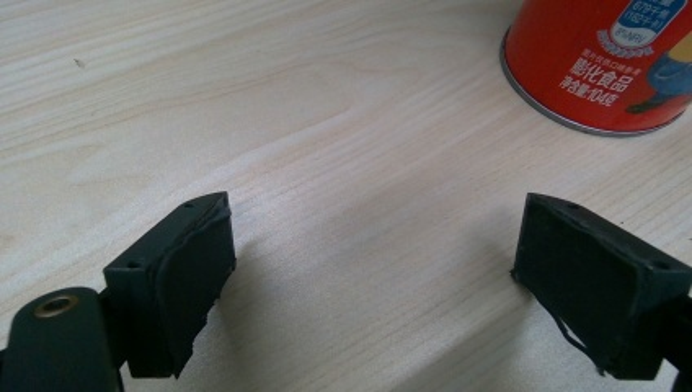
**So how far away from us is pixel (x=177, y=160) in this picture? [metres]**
0.119

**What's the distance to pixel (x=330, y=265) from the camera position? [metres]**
0.102

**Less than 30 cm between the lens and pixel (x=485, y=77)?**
Yep.

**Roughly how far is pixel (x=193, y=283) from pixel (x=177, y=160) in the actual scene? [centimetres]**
6.4

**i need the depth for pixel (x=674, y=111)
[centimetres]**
11.4

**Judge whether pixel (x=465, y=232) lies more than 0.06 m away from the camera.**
Yep.

